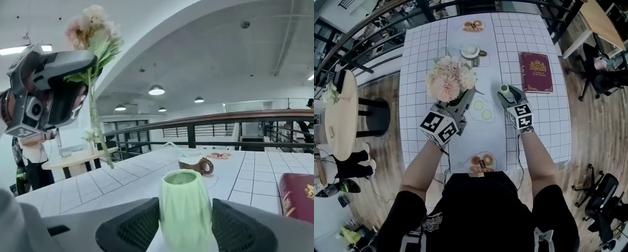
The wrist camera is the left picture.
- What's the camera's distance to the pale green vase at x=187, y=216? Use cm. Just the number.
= 7.0
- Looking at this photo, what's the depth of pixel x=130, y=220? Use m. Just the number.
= 0.060
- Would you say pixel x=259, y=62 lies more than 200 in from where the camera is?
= no
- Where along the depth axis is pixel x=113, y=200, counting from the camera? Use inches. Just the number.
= 10.1
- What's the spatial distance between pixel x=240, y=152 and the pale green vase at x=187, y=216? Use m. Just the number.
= 0.584
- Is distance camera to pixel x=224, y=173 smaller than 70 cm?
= yes
